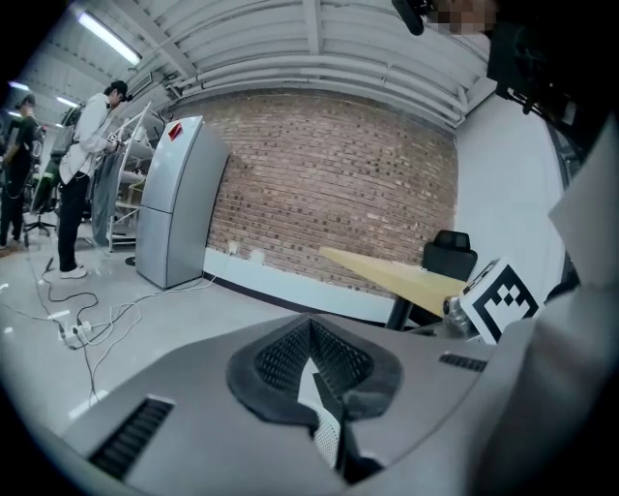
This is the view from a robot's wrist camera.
Find the distance between point x=260, y=215 and the camera. (in metres)
1.42 m.
Taking 0.7 m as the threshold, is point x=275, y=278 beyond it from the camera?
yes
How distant is point x=275, y=278 from point x=179, y=284, in metres?
I'd say 0.97 m.
how far away is point x=377, y=208 from point x=260, y=215
(in metres)
They're about 1.17 m apart.
